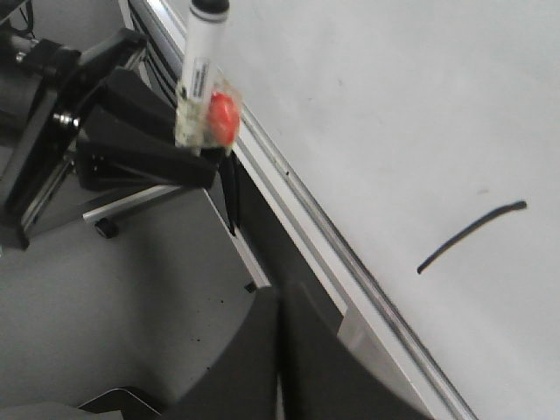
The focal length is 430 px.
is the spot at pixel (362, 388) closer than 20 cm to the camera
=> Yes
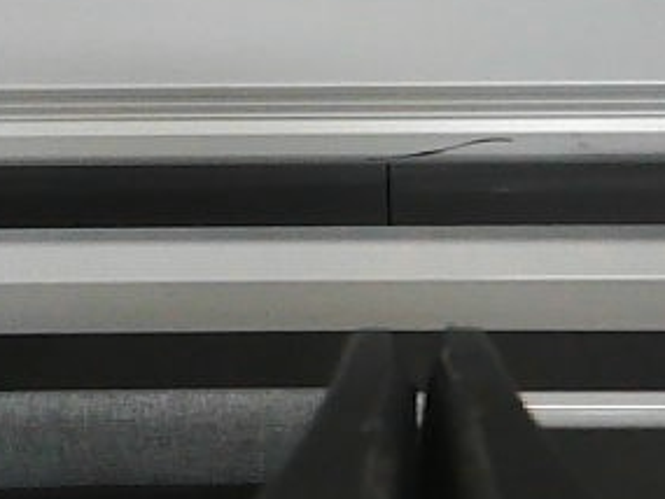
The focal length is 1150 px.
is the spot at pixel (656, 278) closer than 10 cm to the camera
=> No
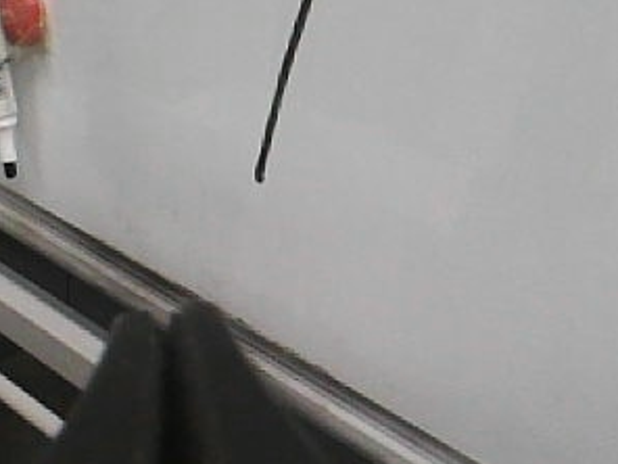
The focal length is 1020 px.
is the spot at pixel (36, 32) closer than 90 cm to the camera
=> Yes
